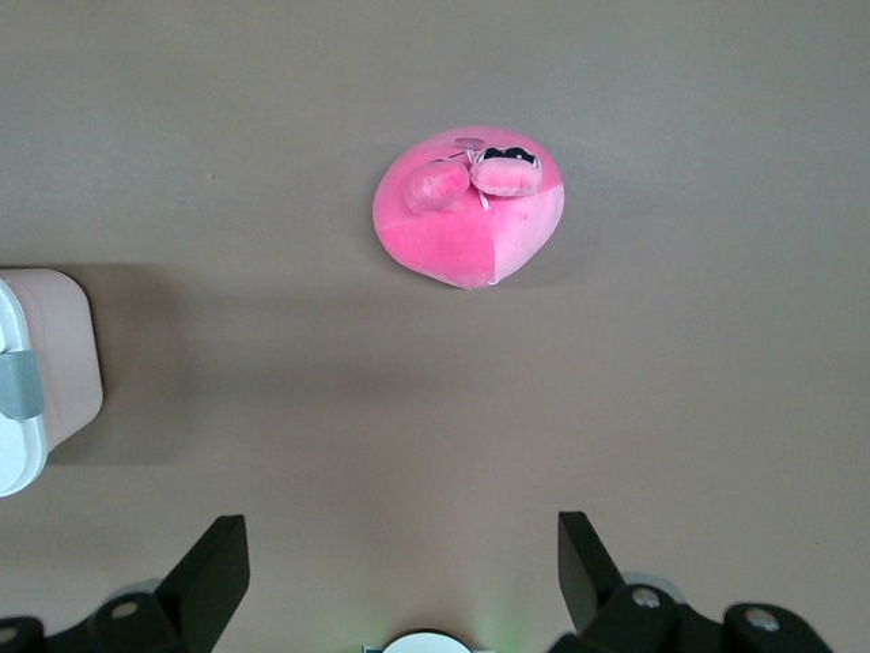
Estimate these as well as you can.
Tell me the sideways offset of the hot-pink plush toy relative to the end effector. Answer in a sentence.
The off-center distance of the hot-pink plush toy from the gripper centerline is 3.9 cm to the right.

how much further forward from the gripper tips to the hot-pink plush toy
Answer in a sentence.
The hot-pink plush toy lies ahead of the gripper tips, along the gripper axis, by 28.4 cm.

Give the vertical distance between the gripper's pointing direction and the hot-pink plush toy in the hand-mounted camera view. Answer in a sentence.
To bring the jaws onto the hot-pink plush toy vertically in the wrist view, the gripper should travel 13.0 cm up.

